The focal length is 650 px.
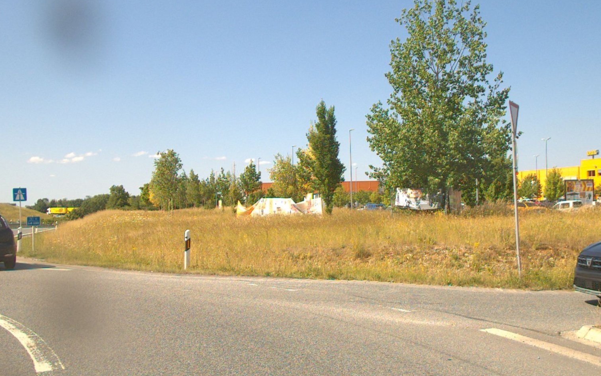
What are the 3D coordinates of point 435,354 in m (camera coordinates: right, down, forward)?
(1.38, 1.61, 6.53)

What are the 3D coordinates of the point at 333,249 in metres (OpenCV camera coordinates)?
(0.93, 1.64, 18.11)

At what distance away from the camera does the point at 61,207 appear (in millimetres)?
26394

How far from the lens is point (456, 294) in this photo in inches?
427

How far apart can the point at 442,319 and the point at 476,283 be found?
504 centimetres

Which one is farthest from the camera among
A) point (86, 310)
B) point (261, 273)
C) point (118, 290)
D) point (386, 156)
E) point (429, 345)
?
point (386, 156)

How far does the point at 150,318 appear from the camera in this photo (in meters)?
8.74

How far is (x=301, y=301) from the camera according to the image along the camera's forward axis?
400 inches

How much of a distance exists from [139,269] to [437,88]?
59.7 feet

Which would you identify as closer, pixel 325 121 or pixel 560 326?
pixel 560 326

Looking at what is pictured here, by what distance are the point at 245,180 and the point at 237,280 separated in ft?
149

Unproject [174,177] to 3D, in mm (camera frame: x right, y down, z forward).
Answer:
(-10595, -832, 54520)

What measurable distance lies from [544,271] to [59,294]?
11.1 m

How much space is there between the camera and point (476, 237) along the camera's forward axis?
57.5 ft

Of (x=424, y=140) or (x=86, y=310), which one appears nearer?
(x=86, y=310)

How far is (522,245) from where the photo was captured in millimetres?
16996

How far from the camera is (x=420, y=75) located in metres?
29.6

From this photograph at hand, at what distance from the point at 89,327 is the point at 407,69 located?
2463 centimetres

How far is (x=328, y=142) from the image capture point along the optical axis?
37.5m

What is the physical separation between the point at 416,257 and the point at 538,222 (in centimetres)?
401

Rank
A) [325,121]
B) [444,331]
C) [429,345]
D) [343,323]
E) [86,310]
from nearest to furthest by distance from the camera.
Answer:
1. [429,345]
2. [444,331]
3. [343,323]
4. [86,310]
5. [325,121]

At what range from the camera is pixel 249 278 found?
13679 millimetres

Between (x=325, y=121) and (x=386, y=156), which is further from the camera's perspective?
(x=325, y=121)
